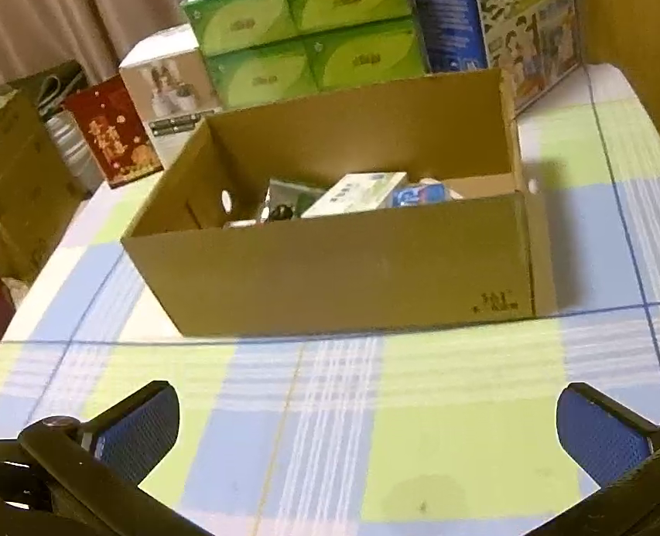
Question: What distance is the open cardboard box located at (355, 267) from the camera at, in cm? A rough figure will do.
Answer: 46 cm

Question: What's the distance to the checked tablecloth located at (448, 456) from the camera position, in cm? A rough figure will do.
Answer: 40 cm

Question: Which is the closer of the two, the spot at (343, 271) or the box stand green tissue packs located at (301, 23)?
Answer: The spot at (343, 271)

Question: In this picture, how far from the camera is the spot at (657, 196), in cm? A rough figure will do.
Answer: 53 cm

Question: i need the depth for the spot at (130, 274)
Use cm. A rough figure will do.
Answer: 69 cm

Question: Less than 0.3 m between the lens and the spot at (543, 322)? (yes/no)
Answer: No

